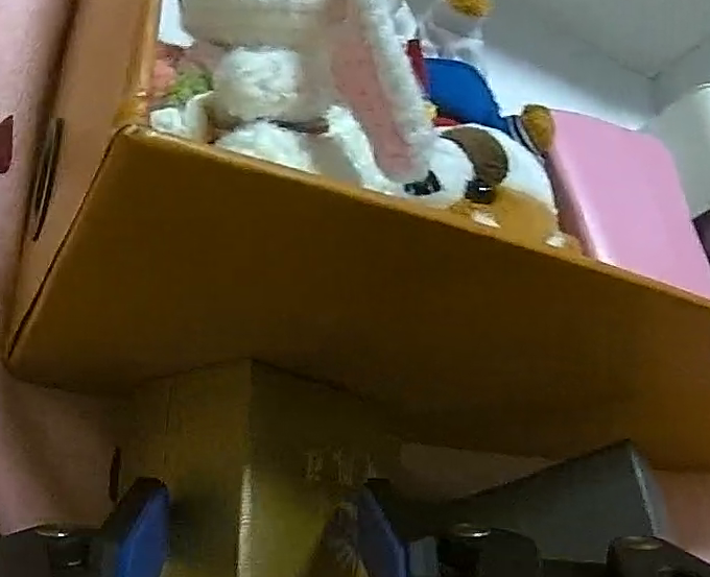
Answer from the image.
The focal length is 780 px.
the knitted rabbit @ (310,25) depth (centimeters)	15.7
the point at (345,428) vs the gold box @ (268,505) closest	gold box @ (268,505)
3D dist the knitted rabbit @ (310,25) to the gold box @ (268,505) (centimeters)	9.6
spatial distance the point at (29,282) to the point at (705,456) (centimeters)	22.8
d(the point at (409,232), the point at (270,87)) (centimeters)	5.8
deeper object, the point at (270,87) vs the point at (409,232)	point at (270,87)
